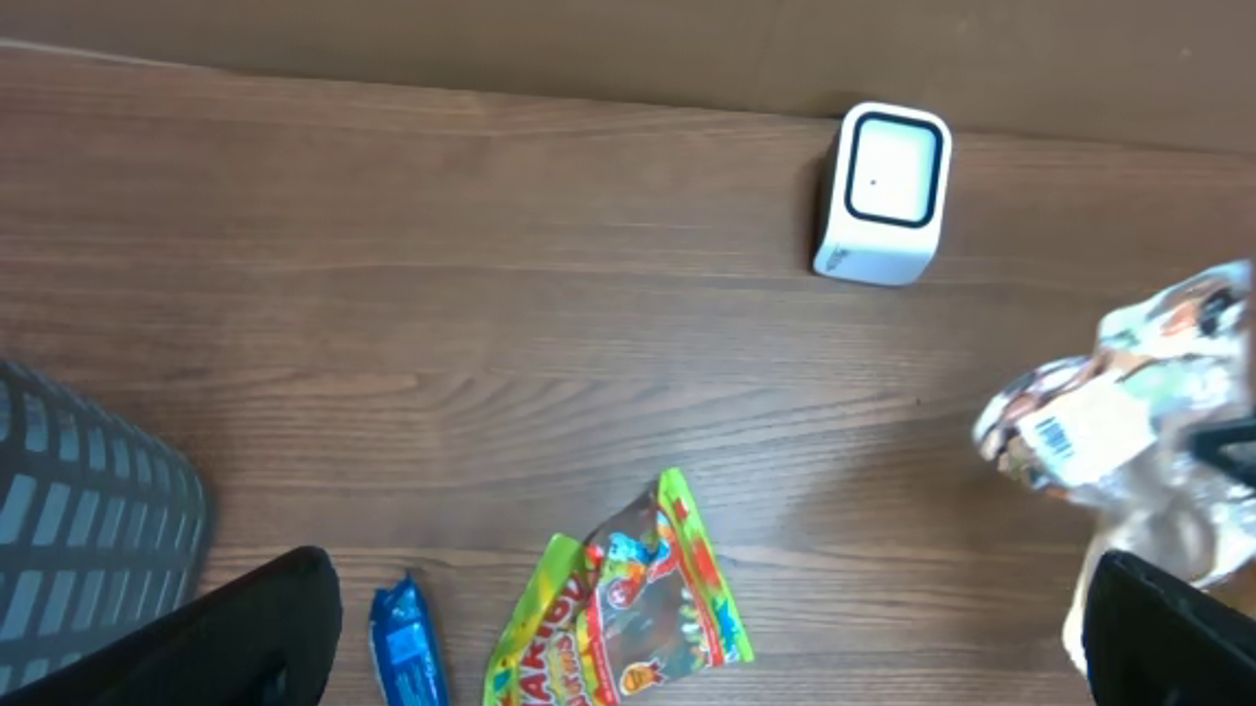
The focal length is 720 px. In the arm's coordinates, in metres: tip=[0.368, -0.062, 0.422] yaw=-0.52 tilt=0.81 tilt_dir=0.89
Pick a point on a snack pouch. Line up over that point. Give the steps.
Snack pouch: pixel (625, 621)
Spot straight below the gripper: (601, 591)
Gap right in the picture ≈ 0.016 m
Gap up in the picture ≈ -0.018 m
Picture right, in the arm's axes = (cos(yaw), sin(yaw)) = (cos(-0.52), sin(-0.52)) = (0.868, -0.497)
Picture up, in the arm's axes = (-sin(yaw), cos(yaw)) = (0.497, 0.868)
Move = gap right × picture right + gap up × picture up = 0.016 × (0.868, -0.497) + (-0.018) × (0.497, 0.868) = (0.005, -0.024) m
New position = tip + move = (0.368, -0.062) + (0.005, -0.024) = (0.373, -0.086) m
Length of the move = √(0.005² + (-0.024)²) = 0.025 m
Lined up to begin with (within 0.02 m)? 0.025 ≥ 0.02, so no
